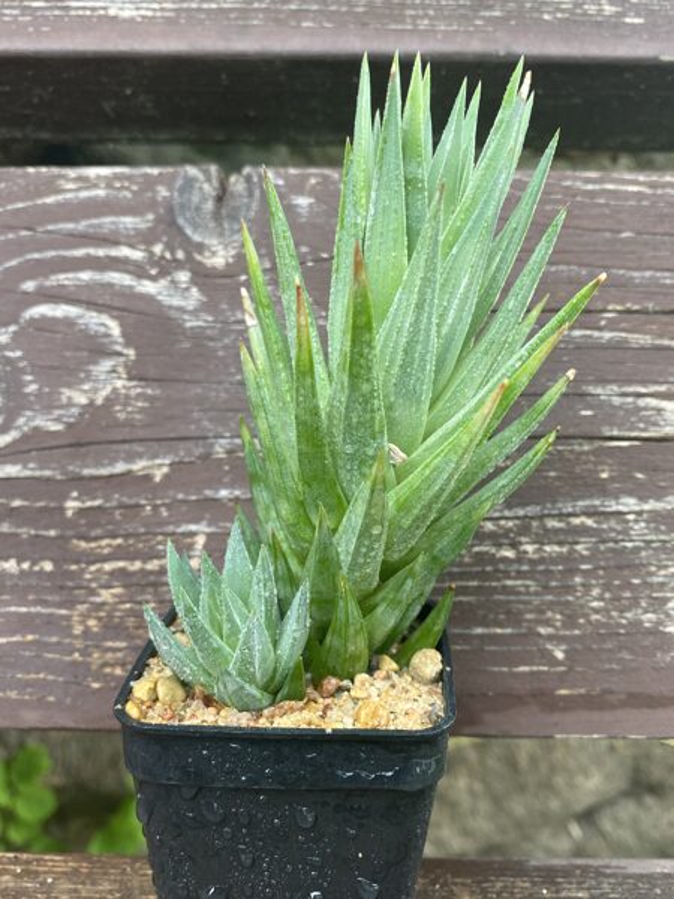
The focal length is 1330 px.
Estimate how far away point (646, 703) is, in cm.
38.4
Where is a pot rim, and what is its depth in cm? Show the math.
Location: (283, 730)
Opposite edges: (113, 709), (454, 715)
Apparent size = √((454 - 113)² + (715 - 709)²) = 341 px
True size ≈ 7.3 cm
Depth = focal length × true size / apparent size = 1330 × 7.3 / 341 = 28.5 cm
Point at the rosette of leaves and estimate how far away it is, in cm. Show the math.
Location: (399, 369)
Opposite edges: (336, 670), (462, 90)
Apparent size = √((462 - 336)² + (670 - 90)²) = 594 px
True size ≈ 13.3 cm
Depth = focal length × true size / apparent size = 1330 × 13.3 / 594 = 29.8 cm
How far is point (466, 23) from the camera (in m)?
0.394
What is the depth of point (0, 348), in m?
0.389
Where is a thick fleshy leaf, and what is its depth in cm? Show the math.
Location: (388, 210)
Opposite edges: (379, 324), (394, 60)
Apparent size = √((394 - 379)² + (324 - 60)²) = 264 px
True size ≈ 5.9 cm
Depth = focal length × true size / apparent size = 1330 × 5.9 / 264 = 29.7 cm
